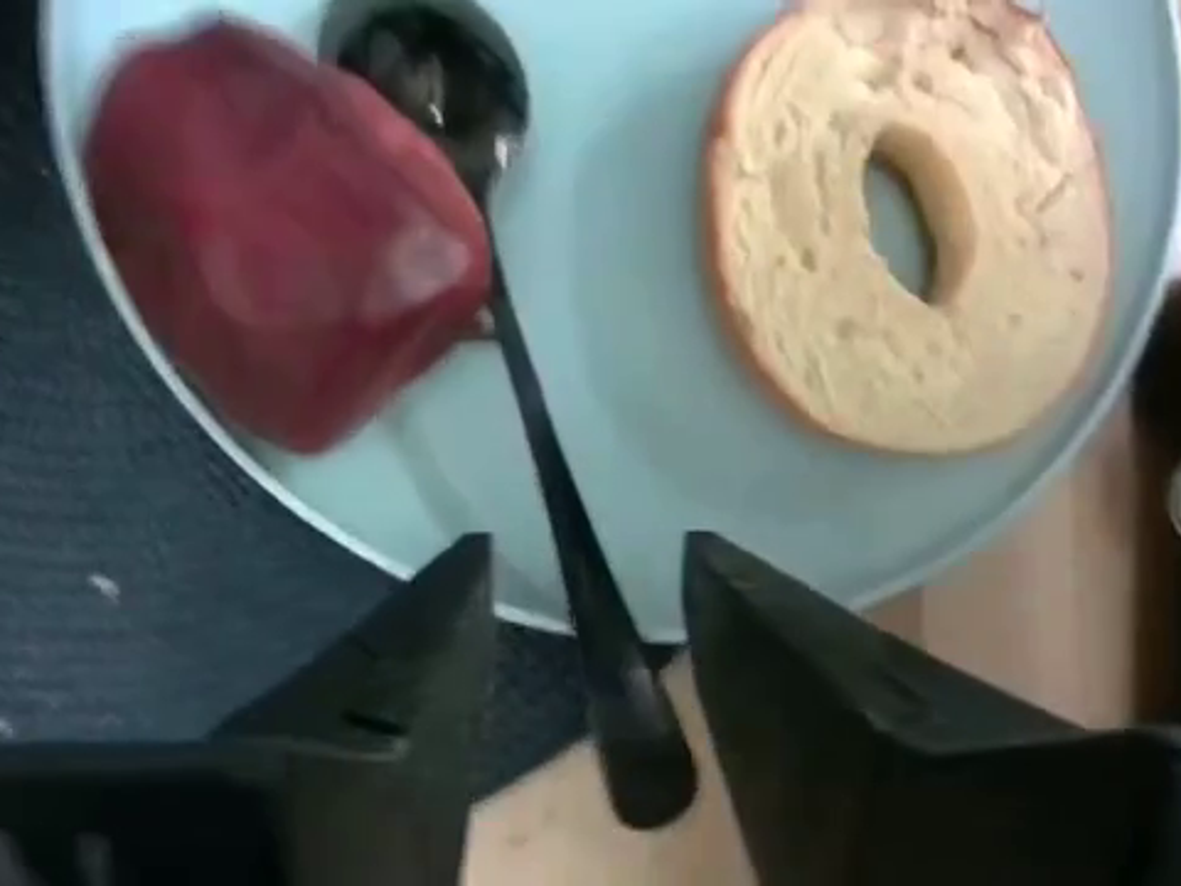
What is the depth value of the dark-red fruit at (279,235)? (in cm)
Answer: About 12.7 centimetres
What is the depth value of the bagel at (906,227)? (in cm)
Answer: About 18.7 centimetres
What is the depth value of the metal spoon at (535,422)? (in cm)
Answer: About 17.3 centimetres
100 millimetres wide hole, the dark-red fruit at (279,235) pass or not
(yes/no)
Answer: Yes
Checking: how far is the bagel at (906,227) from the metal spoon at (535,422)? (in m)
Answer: About 0.099 metres
